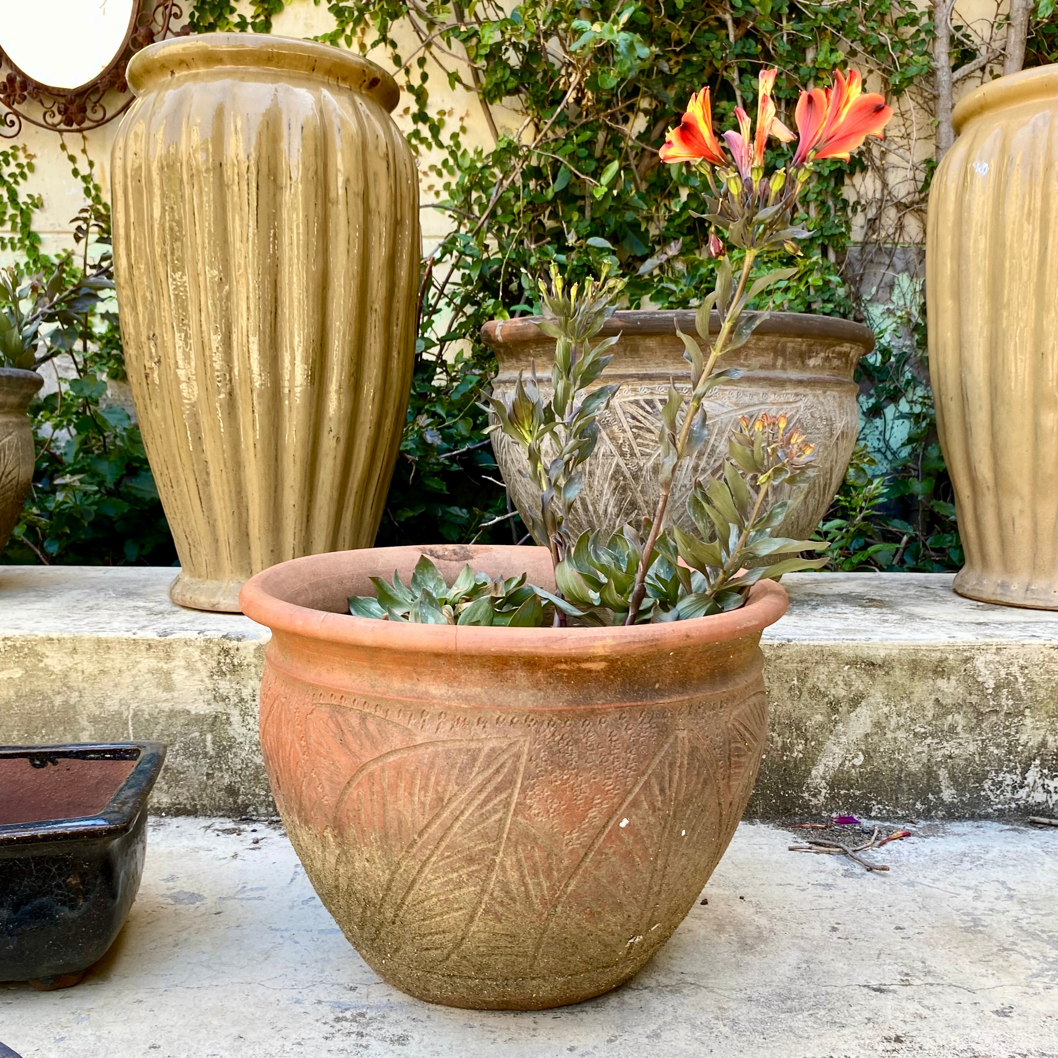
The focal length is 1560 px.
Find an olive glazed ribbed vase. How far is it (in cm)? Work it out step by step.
Location: (265, 296)
Edge pixels: (235, 609), (260, 38)
Span in the image = sqrt((260 - 235)^2 + (609 - 38)^2) = 572 px
Actual span: about 55.0 cm
Depth = focal length * actual span / span in the image = 1560 * 55.0 / 572 = 150.0 cm
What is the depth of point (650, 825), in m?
1.016
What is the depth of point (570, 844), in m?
1.004
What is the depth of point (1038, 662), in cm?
141.1
